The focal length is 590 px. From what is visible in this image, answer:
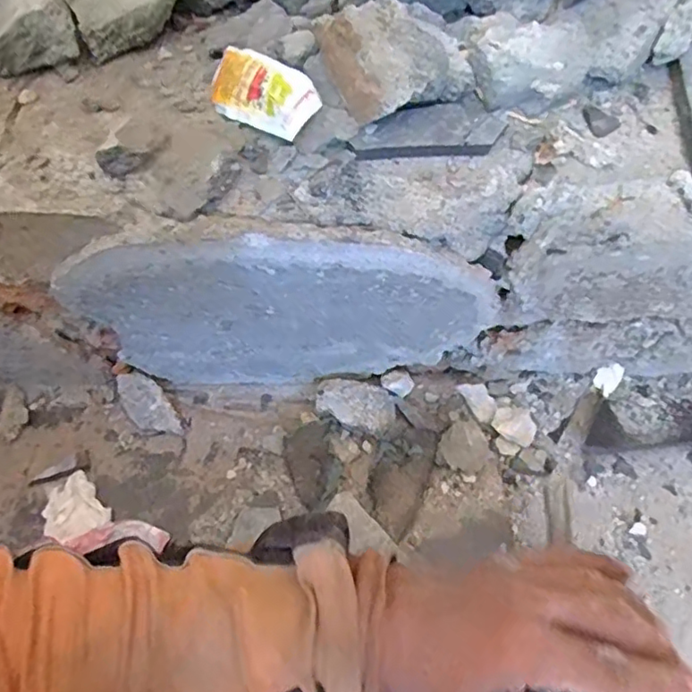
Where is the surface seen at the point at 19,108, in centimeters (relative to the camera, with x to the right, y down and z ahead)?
(-18.6, -13.5, 33.7)

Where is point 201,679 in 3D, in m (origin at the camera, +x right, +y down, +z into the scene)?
(-0.070, 0.162, 0.288)

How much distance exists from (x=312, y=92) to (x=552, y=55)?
5.17 inches

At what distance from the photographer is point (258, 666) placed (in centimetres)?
28.3

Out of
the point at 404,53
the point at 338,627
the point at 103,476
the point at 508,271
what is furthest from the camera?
the point at 103,476

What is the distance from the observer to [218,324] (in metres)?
0.37

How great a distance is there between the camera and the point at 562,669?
0.25 meters

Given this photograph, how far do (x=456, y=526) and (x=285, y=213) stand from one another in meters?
0.23

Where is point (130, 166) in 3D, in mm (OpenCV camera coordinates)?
(-113, -94, 311)

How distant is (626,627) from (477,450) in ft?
0.51

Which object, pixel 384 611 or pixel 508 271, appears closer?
pixel 384 611

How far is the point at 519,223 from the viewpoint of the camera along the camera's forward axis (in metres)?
0.32

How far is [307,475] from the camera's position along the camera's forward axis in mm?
407

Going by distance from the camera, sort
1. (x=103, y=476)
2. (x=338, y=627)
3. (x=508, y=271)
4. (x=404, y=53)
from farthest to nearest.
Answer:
(x=103, y=476)
(x=508, y=271)
(x=404, y=53)
(x=338, y=627)

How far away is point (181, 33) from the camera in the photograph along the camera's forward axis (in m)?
0.37

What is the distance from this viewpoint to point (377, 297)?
34.8cm

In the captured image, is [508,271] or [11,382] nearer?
[508,271]

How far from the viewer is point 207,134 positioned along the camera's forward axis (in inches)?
12.75

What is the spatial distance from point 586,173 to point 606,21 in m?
0.10

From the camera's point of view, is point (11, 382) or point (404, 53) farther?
point (11, 382)

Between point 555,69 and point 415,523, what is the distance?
0.942ft

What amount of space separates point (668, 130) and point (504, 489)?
9.57 inches

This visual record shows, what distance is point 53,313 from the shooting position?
1.269 feet
